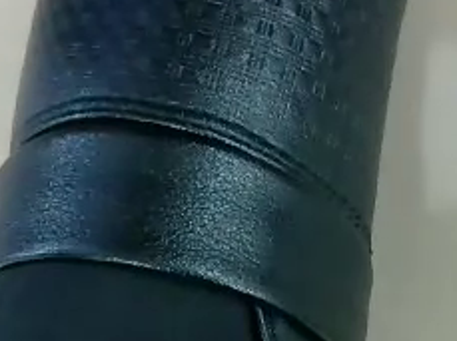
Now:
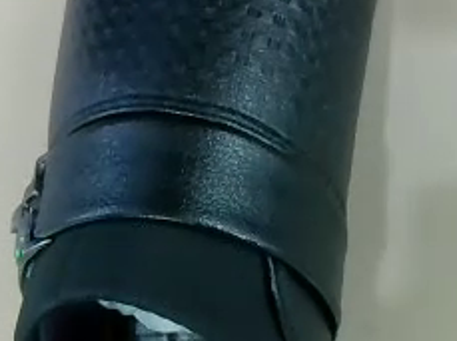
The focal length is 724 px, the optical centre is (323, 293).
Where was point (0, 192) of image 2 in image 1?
out of view
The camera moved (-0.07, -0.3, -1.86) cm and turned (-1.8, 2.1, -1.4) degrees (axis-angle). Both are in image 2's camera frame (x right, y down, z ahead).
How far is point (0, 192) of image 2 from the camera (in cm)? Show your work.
In image 1: out of view, so can't triangulate
Depth ≈ 23.1 cm
